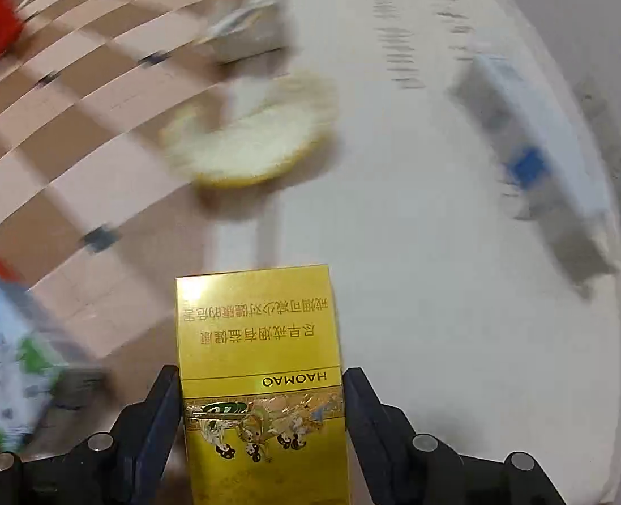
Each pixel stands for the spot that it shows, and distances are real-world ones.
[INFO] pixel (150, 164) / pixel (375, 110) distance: 4.9 inches.
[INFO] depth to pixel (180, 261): 5.7 inches.
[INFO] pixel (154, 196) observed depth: 6.0 inches.
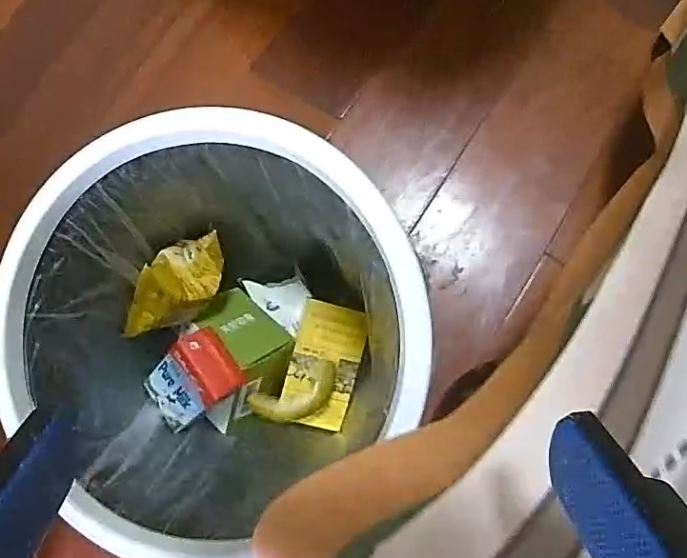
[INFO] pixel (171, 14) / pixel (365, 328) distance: 17.5 inches.
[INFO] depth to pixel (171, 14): 24.7 inches.
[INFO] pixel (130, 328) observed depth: 16.7 inches.
